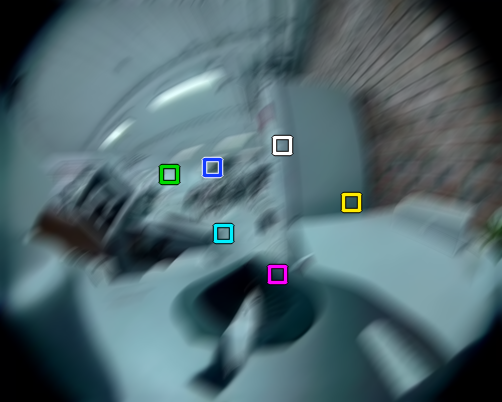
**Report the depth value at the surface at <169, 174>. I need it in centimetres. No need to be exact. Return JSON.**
{"result_cm": 408}

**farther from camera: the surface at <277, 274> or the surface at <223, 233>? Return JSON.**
{"result": "surface at <223, 233>"}

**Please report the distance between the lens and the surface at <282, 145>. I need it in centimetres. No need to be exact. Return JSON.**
{"result_cm": 55}

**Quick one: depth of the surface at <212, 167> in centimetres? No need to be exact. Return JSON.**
{"result_cm": 408}

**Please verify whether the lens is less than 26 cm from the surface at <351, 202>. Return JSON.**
{"result": false}

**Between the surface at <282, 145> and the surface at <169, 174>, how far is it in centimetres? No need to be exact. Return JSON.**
{"result_cm": 501}

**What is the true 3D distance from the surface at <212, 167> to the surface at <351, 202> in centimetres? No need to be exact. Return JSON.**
{"result_cm": 424}

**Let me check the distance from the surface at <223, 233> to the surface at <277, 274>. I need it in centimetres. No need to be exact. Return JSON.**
{"result_cm": 13}

